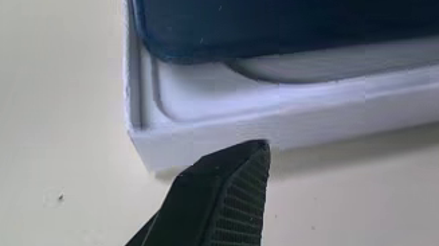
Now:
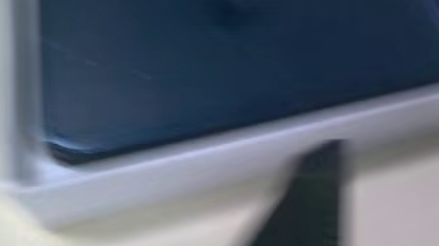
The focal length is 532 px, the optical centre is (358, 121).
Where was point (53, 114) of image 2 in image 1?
moved
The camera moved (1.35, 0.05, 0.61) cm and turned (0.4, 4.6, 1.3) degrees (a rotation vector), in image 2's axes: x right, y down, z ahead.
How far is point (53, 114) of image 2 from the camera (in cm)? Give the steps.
In image 1: it moved, so can't triangulate
Depth ≈ 12.5 cm
